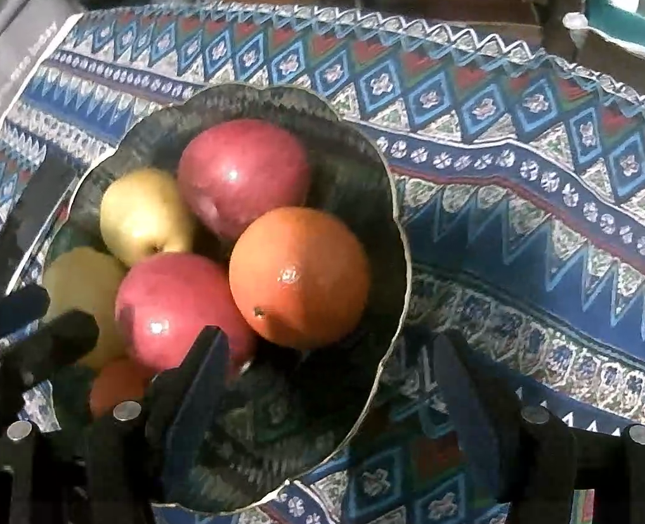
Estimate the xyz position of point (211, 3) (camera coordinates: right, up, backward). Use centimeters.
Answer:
(-10.6, 24.0, -29.7)

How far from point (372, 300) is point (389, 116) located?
129 millimetres

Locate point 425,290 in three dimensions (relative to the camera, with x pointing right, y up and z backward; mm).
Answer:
(48, -14, -177)

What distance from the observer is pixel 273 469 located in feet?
0.631

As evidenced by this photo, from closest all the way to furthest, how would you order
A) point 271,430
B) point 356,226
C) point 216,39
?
point 356,226 < point 271,430 < point 216,39

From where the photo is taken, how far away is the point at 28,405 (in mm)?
233

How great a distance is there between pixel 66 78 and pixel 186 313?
1.206ft

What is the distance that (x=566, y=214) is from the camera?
171mm

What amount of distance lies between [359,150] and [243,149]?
57 mm

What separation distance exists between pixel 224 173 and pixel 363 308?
0.094 m

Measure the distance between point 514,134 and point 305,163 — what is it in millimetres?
111

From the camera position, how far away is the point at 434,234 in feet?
0.633

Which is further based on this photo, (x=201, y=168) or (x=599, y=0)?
(x=599, y=0)

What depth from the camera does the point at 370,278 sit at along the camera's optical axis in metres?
0.168

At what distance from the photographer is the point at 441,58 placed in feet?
0.737

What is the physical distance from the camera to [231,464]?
0.201 metres

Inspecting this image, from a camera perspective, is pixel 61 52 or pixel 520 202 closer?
pixel 520 202

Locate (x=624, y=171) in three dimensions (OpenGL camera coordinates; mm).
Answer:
(173, 49, -171)

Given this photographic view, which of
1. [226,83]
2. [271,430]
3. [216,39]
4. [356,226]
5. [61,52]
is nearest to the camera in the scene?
[356,226]

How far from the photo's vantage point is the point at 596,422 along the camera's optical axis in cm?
15.4

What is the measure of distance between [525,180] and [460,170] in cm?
3.8

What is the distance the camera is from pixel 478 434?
0.253 feet

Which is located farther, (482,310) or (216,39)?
(216,39)
